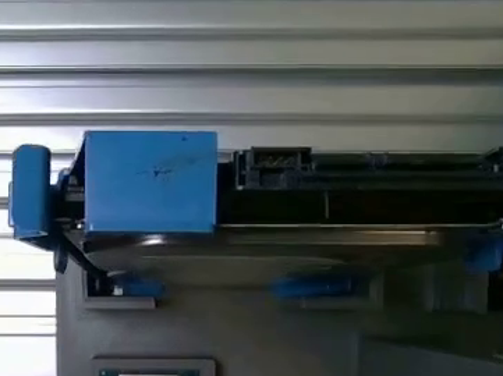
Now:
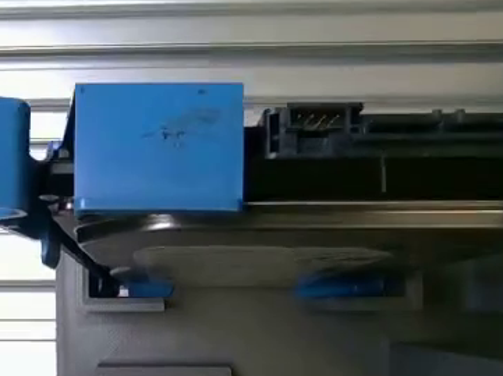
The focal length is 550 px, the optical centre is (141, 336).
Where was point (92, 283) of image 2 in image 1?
[90, 283]
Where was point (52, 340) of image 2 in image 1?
[52, 334]
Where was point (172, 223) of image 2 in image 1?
[160, 240]
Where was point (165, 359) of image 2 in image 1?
[155, 353]
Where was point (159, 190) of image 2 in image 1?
[151, 215]
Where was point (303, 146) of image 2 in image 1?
[264, 180]
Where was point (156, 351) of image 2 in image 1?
[148, 345]
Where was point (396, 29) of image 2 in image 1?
[365, 54]
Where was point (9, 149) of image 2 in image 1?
[35, 185]
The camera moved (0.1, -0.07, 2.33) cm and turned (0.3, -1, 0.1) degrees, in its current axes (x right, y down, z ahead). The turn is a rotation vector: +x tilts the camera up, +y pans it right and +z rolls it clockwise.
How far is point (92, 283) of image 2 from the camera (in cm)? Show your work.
In image 1: (90, 283)
Lens distortion: small
With the camera's turn undone = (90, 283) rotated by (-0.3, 1, -0.1) degrees = (100, 286)
Parallax in x = 100 - 92 = 8 px, too small to triangulate
Depth ≈ 20.0 cm
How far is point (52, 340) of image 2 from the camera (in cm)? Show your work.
In image 1: (52, 334)
Lens distortion: small
With the camera's turn undone = (52, 334) rotated by (-0.3, 1, -0.1) degrees = (62, 337)
Parallax in x = 62 - 52 = 10 px
Pixels from centre = 62 - 141 = -79 px
Depth = (focal length * move right - pixels from centre * move ahead) / parallax = (550 * 0.1 - (-79) * 2.33) / 10 = (55 - (-184.07)) / 10 = 239.07 / 10 = 23.9 cm
